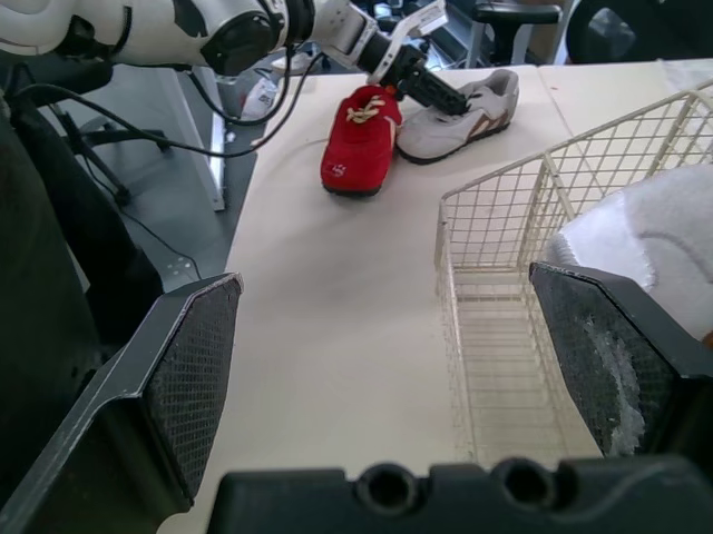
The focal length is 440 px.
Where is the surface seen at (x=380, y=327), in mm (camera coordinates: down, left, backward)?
(53, -20, -367)

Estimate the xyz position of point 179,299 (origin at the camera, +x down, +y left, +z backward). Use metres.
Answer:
(0.006, 0.031, -0.077)

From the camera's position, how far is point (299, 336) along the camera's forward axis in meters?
0.36

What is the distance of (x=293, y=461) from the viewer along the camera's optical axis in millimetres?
300

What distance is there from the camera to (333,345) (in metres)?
0.36

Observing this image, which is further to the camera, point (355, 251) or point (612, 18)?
point (612, 18)

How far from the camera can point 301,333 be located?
368 millimetres

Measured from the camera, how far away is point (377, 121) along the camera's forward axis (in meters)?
0.47

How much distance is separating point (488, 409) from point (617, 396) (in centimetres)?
26.6

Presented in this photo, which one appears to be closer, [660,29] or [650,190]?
[650,190]

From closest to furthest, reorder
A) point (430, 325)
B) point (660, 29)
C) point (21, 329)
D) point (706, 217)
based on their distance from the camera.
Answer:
point (706, 217) < point (21, 329) < point (430, 325) < point (660, 29)

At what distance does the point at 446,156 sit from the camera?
517mm

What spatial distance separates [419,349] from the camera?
352mm

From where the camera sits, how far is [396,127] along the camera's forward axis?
48.7cm

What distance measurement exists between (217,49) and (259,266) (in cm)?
19.0

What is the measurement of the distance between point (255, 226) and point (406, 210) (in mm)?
159

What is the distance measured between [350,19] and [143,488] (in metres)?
0.46

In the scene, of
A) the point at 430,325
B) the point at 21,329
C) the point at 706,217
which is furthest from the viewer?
the point at 430,325

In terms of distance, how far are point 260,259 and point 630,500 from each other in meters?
0.40

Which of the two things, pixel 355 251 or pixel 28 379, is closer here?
pixel 28 379

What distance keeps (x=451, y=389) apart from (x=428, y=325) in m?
0.06

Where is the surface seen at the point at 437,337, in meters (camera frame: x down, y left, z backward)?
(0.060, -0.067, -0.358)

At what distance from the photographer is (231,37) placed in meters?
0.34
